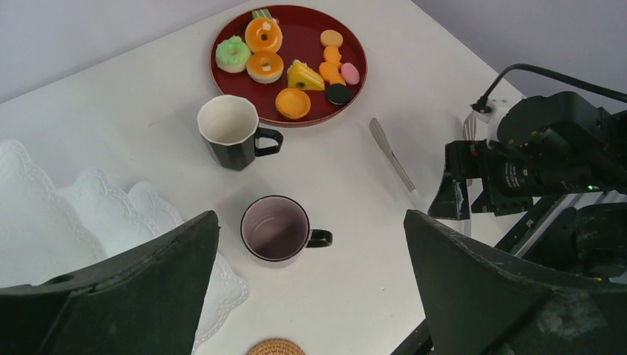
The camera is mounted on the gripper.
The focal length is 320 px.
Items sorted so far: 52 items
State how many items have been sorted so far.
So far, 52 items have been sorted.

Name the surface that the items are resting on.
A white table

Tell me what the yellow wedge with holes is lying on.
A round dark red plate

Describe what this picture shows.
A wrist camera looks down past two dark gripper fingers at a white table with two mugs, a red plate of toy-like food, a knife and a white scalloped cloth, while another black robot arm reaches in from the right.

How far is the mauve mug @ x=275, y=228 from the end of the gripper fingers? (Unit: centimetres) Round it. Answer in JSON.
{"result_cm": 34}

